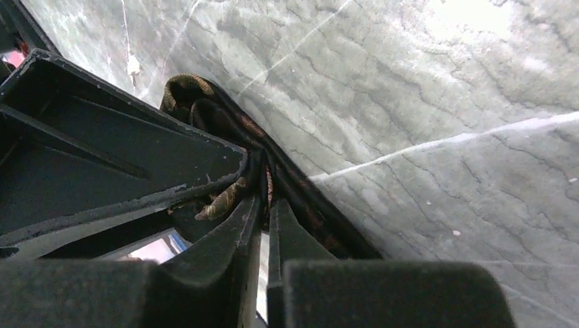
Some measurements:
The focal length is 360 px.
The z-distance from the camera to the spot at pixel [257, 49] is 11.8 cm.
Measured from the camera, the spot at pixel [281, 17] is 10.3 cm away.
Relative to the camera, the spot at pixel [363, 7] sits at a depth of 8.2 cm.
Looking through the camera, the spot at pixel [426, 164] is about 9.2 cm away.
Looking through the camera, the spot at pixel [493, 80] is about 7.0 cm away.
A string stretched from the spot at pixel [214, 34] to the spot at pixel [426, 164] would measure 8.8 cm.
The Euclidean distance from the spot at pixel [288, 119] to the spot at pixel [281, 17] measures 3.5 cm.
